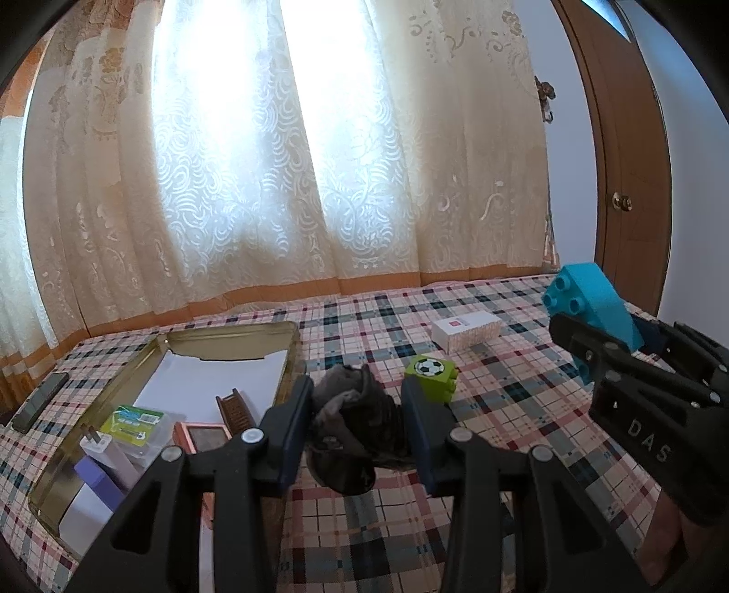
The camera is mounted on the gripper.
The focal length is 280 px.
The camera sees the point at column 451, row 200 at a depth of 17 in.
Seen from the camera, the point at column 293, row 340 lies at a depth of 10 in.
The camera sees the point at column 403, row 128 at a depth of 15 in.
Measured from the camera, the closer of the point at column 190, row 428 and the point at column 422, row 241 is the point at column 190, row 428.
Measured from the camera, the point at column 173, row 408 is 9 in away.
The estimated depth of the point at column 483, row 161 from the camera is 16 in.
